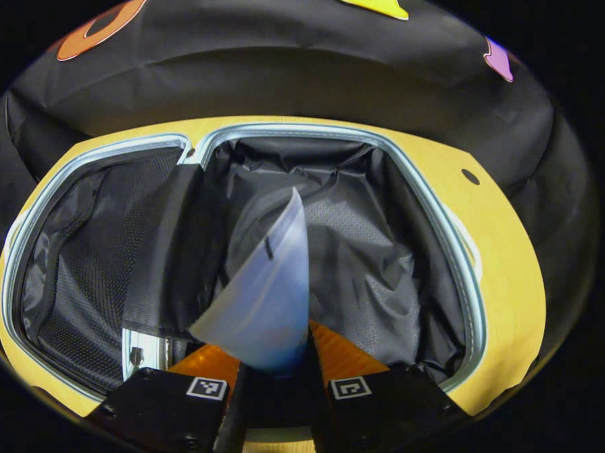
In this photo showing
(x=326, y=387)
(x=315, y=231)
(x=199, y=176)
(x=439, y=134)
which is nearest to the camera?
(x=326, y=387)

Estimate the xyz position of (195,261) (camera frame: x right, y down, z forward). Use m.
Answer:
(-0.072, 0.027, 0.130)

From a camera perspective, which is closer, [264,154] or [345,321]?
[345,321]

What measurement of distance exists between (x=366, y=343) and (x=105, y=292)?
0.21 meters

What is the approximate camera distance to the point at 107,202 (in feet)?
0.49

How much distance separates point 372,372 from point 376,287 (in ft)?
0.37

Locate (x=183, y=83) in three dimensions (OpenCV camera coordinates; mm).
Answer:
(-203, -297, 255)

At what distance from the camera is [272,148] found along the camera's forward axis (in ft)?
0.76

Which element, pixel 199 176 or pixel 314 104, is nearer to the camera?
pixel 199 176

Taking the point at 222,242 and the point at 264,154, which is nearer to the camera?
the point at 222,242

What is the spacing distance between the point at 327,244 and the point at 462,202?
0.964 feet

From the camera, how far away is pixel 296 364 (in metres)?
0.09

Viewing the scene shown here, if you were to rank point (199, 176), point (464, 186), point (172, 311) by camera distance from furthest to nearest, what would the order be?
point (464, 186)
point (199, 176)
point (172, 311)

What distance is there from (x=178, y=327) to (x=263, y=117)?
0.41 meters

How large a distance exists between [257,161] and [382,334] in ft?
0.81

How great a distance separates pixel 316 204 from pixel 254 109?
0.28 meters

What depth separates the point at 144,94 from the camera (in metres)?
0.24

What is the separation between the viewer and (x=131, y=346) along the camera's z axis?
0.07m

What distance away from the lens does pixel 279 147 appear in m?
0.23

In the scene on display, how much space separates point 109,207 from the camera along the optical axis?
0.15 m

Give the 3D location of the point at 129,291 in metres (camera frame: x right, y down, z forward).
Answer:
(-0.099, 0.042, 0.088)

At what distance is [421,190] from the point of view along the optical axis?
0.18m

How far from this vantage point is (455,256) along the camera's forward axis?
0.449 ft
